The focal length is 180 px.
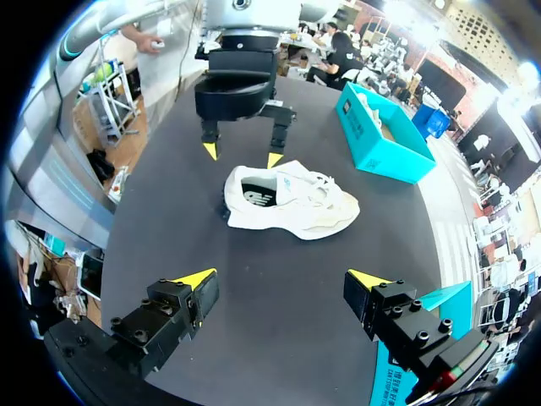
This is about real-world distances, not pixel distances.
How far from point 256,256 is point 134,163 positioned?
5.079 ft

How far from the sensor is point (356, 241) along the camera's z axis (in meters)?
0.393

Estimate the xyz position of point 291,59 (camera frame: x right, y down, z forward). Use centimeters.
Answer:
(16.9, -287.6, 256.3)

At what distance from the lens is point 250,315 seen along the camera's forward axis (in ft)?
0.918

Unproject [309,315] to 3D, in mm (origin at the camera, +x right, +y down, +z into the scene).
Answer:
(53, 209, 300)

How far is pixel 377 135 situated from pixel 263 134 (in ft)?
1.057

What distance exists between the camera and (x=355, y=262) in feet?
1.207

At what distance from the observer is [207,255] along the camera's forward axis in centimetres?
31.2

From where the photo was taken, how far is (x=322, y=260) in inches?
14.06

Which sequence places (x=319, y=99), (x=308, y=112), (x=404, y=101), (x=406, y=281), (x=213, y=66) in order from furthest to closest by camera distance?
(x=404, y=101) → (x=319, y=99) → (x=308, y=112) → (x=406, y=281) → (x=213, y=66)

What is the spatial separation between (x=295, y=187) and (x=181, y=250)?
25.3 cm

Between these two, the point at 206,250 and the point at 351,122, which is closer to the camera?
the point at 206,250

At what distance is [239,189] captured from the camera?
0.908ft

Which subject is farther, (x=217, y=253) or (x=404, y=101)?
(x=404, y=101)

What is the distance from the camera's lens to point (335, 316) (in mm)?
305

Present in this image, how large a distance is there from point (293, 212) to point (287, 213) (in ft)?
0.033

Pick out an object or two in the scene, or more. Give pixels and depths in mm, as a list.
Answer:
- teal box [379,139]: 393 mm
- shoe [292,198]: 299 mm

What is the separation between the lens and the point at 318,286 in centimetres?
33.0
